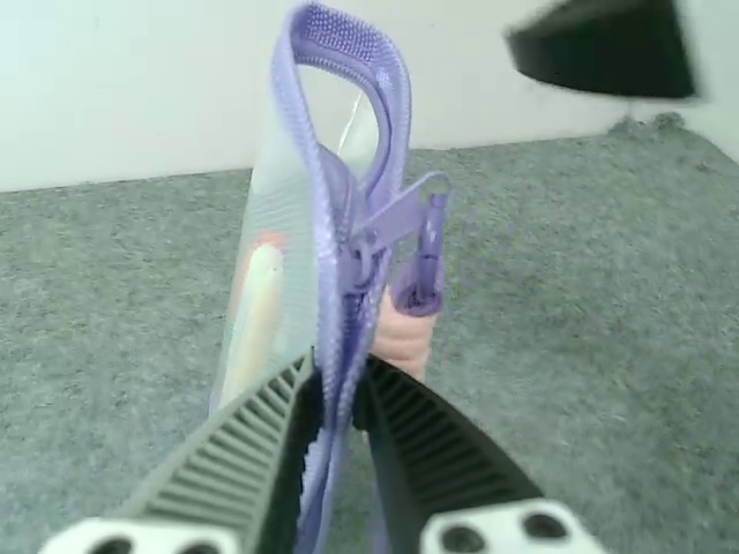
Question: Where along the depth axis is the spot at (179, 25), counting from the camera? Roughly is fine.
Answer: 37 centimetres

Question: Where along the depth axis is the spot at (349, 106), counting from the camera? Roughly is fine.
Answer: 47 centimetres

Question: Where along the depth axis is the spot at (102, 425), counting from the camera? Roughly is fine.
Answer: 28 centimetres

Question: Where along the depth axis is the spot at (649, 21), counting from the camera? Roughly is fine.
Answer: 11 centimetres

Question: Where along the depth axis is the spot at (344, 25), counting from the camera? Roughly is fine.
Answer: 16 centimetres

